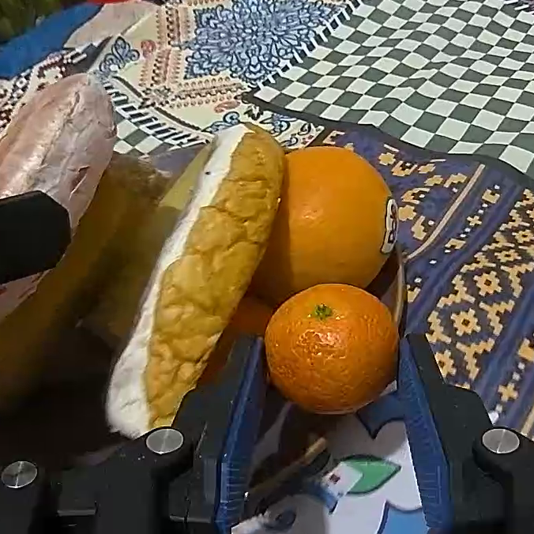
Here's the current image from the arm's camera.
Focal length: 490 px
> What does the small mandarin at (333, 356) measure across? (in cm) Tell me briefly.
The small mandarin at (333, 356) is approximately 3.2 centimeters in width.
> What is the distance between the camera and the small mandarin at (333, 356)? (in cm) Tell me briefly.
The range from the camera to the small mandarin at (333, 356) is 10.8 centimeters.
